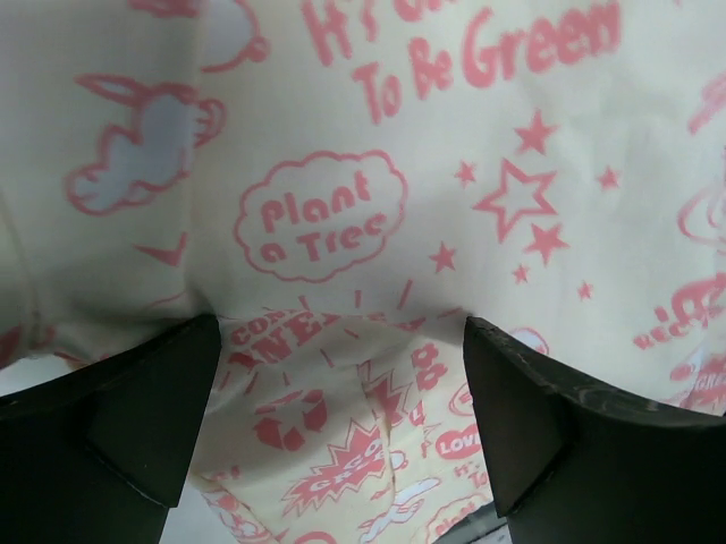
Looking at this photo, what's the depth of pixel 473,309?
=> 16.4 cm
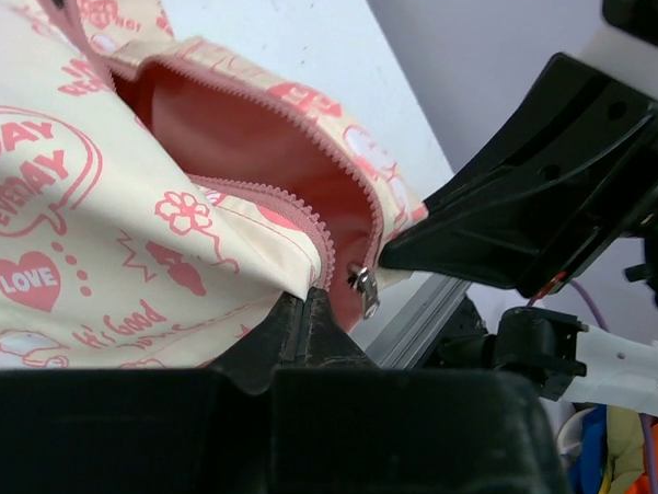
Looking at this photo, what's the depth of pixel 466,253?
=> 20.9 cm
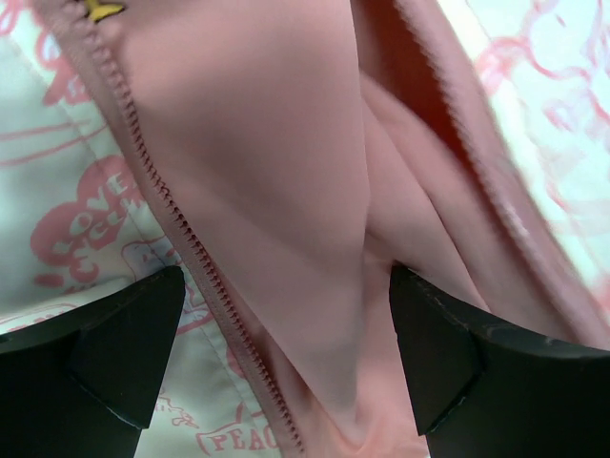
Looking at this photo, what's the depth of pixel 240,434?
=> 17.1 cm
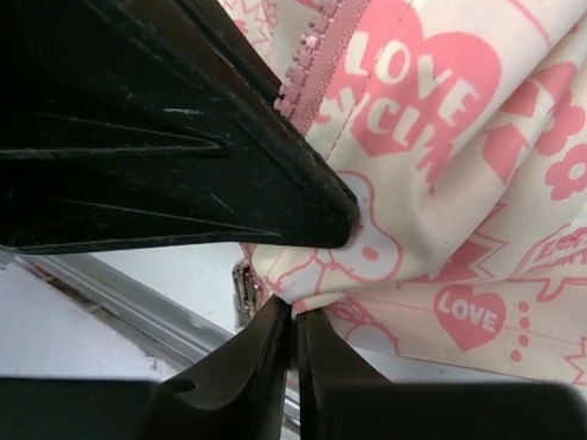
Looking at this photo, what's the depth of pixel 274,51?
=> 18.6 cm
